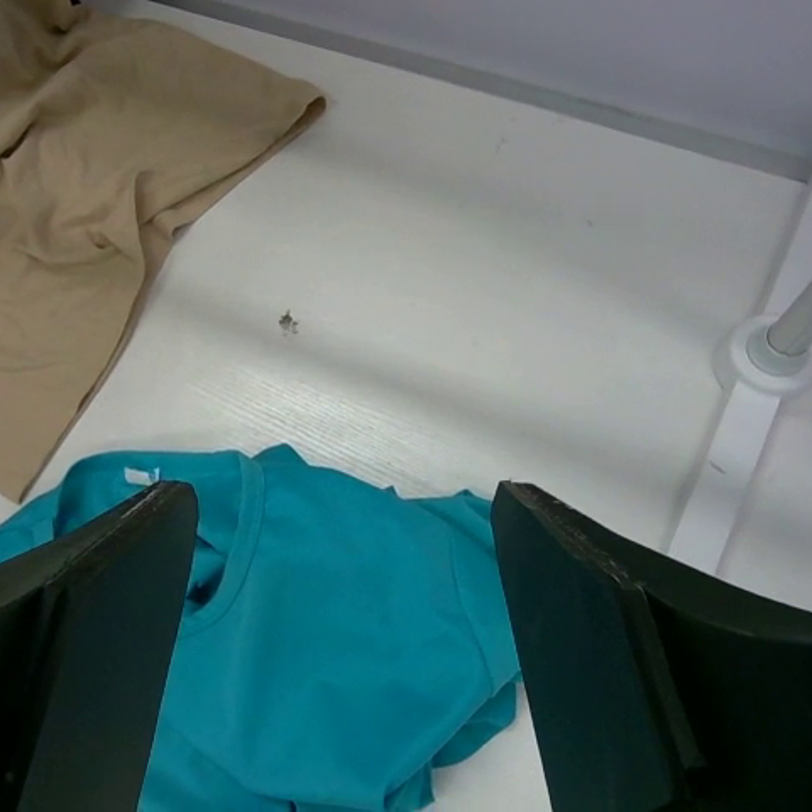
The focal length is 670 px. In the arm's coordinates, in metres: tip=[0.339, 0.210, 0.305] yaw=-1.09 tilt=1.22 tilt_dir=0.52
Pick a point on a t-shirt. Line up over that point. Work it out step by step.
T-shirt: at (344, 667)
Where the gripper would land: (401, 592)
Error right in the picture ≈ -0.033 m
Error up in the picture ≈ -0.040 m
Picture right, in the arm's axes = (cos(yaw), sin(yaw)) = (cos(-1.09), sin(-1.09)) = (0.462, -0.887)
Picture up, in the arm's axes = (-sin(yaw), cos(yaw)) = (0.887, 0.462)
Move = error right × picture right + error up × picture up = -0.033 × (0.462, -0.887) + (-0.040) × (0.887, 0.462) = (-0.051, 0.011) m
Target = tip + move = (0.339, 0.210) + (-0.051, 0.011) = (0.288, 0.221) m
Distance to move = √((-0.051)² + 0.011²) = 0.052 m
Already lined up (within 0.02 m)? 0.052 ≥ 0.02, so no
